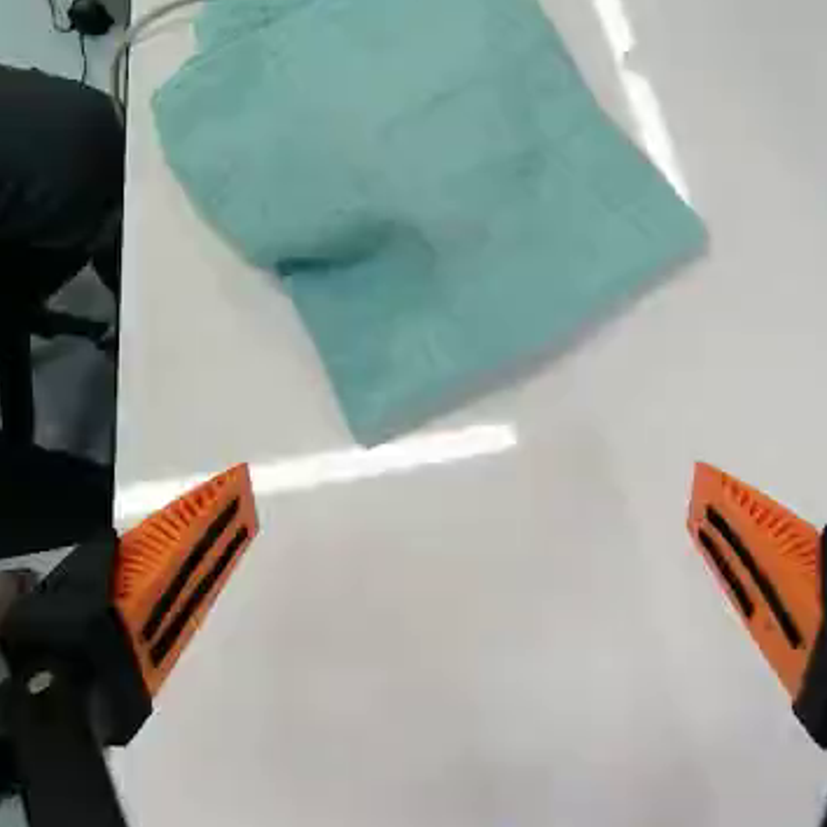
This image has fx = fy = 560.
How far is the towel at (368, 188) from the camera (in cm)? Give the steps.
Physical size ≈ 17.3 cm
Opposite edges: (258, 266), (566, 50)
Apparent size = √((566 − 258)² + (266 − 50)²) = 376 px
Depth = focal length × physical size / apparent size = 560 × 17.3 / 376 = 25.8 cm
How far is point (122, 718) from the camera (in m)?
0.12
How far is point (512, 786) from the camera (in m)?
0.18
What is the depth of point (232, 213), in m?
0.24
